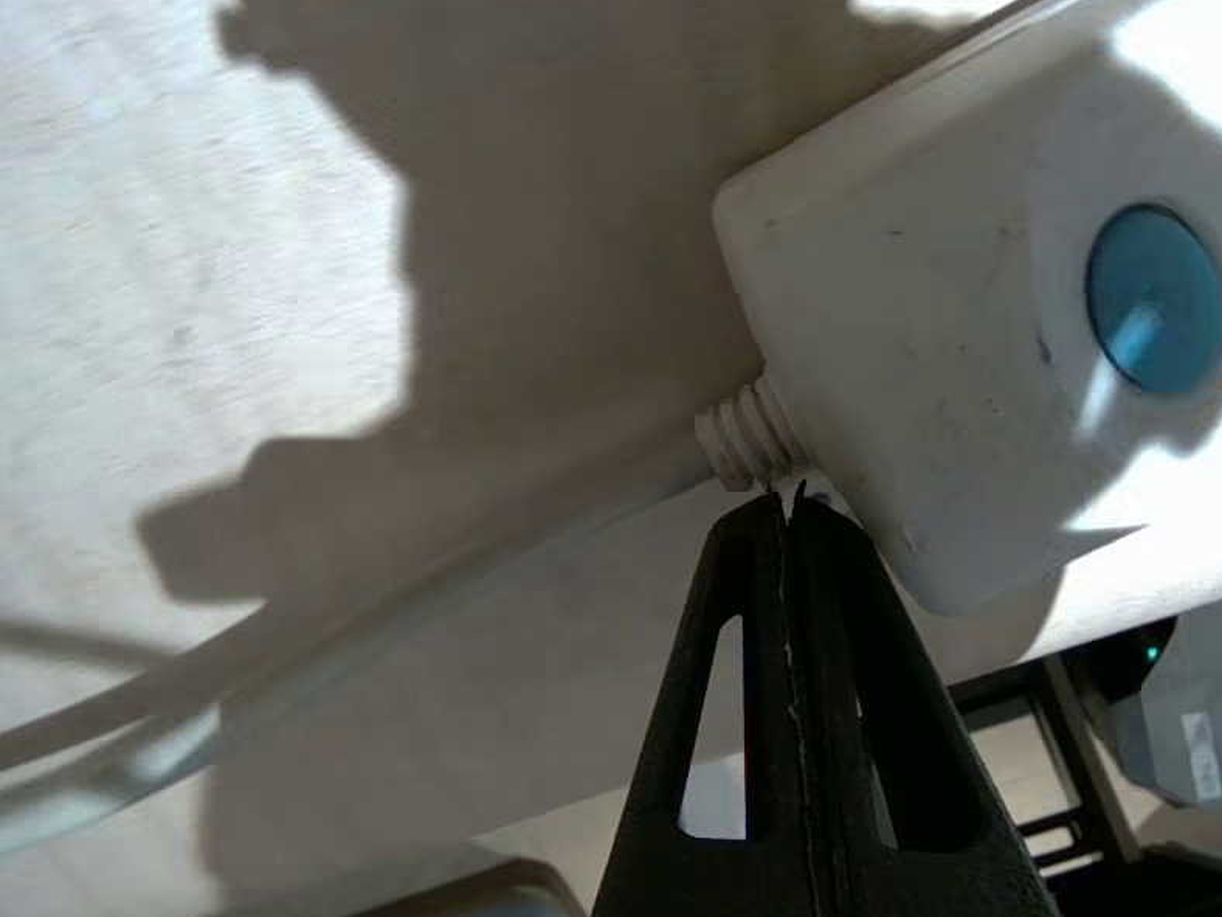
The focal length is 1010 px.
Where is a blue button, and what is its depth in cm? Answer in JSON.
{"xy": [1152, 276], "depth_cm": 10.9}
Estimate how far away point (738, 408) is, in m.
0.12
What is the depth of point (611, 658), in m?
0.15
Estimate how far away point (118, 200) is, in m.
0.12
